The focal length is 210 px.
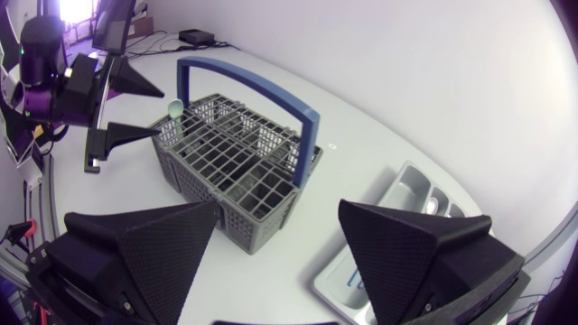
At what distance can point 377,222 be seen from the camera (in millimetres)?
68

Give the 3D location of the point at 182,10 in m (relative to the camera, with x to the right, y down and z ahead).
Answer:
(-0.713, -1.035, 1.108)

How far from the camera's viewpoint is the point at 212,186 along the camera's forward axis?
0.208 metres

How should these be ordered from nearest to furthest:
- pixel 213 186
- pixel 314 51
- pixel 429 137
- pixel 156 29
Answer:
pixel 213 186 < pixel 429 137 < pixel 314 51 < pixel 156 29

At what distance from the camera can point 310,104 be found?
622mm

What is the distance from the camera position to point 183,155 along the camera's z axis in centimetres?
23.8

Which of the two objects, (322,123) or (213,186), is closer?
(213,186)

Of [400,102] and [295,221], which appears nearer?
[295,221]

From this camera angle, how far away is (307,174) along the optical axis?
0.216m

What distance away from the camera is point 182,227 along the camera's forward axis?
0.066 metres

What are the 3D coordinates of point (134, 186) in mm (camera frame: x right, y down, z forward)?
(-270, 63, 305)

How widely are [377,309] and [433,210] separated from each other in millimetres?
434

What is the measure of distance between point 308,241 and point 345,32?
0.632 m

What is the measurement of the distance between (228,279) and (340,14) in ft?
2.485

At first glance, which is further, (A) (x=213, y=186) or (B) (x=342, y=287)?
(B) (x=342, y=287)

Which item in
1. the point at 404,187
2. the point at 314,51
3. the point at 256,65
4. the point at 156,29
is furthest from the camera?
the point at 156,29

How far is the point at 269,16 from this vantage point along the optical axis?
0.733 meters

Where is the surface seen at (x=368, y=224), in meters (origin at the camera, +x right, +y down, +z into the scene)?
(0.035, 0.029, 0.073)

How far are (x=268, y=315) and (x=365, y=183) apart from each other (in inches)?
12.79

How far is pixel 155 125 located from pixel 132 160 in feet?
0.523

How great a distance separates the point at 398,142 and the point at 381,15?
0.403m

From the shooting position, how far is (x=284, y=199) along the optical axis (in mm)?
208

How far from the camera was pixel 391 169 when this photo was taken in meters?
0.470
